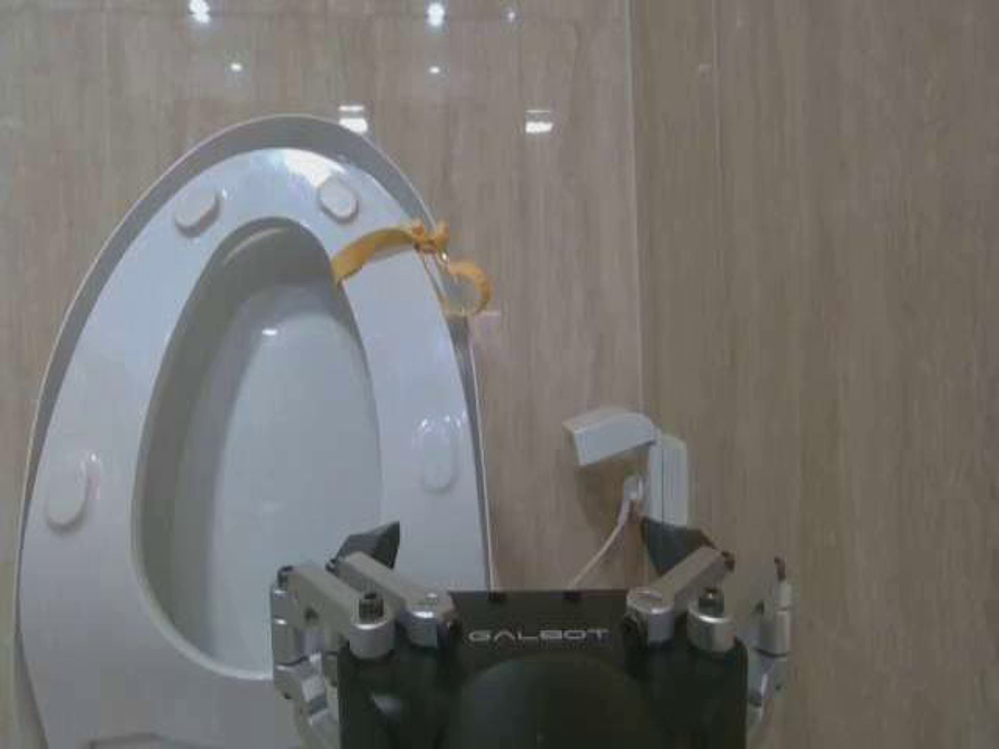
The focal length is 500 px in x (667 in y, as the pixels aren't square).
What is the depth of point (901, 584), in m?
0.330
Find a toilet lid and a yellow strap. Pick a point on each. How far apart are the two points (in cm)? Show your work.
Toilet lid: pixel (244, 412), depth ≈ 48.7 cm
Yellow strap: pixel (348, 261), depth ≈ 45.0 cm
Offset in the image plane ≈ 15.4 cm
Depth offset = 48.7 - 45.0 = 3.7 cm
Distance = √(offset in the image plane² + depth offset²) = √(15.4² + 3.7²) = 15.8 cm
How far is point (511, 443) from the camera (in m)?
0.752
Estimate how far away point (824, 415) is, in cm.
39.7
